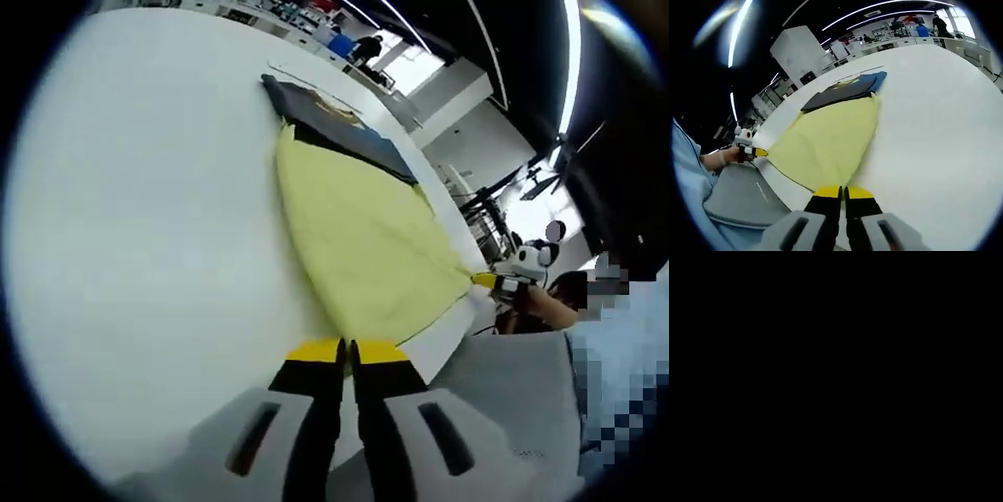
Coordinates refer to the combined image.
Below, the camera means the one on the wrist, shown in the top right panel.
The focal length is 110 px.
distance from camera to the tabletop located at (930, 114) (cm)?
13.3
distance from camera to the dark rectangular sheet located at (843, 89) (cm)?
37.9
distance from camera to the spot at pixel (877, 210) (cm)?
6.2
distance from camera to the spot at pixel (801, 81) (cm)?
259.0
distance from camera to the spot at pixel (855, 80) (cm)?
39.5
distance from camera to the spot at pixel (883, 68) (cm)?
37.1
